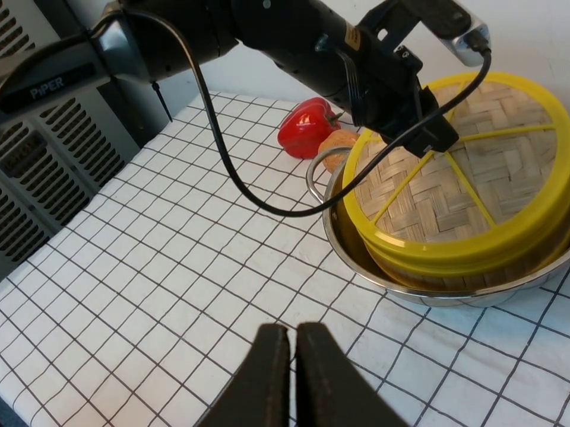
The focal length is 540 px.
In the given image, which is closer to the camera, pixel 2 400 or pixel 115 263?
pixel 2 400

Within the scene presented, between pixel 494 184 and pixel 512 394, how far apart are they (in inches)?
7.33

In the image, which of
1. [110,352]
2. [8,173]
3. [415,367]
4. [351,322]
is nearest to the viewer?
[415,367]

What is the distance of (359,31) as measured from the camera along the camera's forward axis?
0.421 meters

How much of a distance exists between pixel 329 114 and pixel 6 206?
0.684m

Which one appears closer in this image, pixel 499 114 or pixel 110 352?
pixel 499 114

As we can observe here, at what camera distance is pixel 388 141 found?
49.2 centimetres

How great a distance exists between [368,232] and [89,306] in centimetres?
44.1

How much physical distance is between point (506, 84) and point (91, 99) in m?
0.897

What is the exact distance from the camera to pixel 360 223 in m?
0.545

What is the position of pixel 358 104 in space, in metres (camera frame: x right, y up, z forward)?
(0.058, 0.085, 0.425)

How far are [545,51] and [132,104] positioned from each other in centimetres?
95.9

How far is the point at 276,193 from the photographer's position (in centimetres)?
78.5

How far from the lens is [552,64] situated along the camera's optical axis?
586mm

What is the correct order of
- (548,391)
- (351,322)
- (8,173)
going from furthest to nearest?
(8,173) > (351,322) > (548,391)

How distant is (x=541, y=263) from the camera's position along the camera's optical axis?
19.16 inches

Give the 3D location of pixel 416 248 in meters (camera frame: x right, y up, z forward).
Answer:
(0.121, -0.033, 0.498)

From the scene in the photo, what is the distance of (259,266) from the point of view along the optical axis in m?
0.695

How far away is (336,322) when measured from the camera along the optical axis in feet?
1.941

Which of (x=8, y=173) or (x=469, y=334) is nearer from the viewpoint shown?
(x=469, y=334)

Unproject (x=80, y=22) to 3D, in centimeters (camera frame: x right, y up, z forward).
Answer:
(-43.8, 41.0, 115.6)

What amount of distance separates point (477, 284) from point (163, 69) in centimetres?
33.4

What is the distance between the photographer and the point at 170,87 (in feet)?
3.670
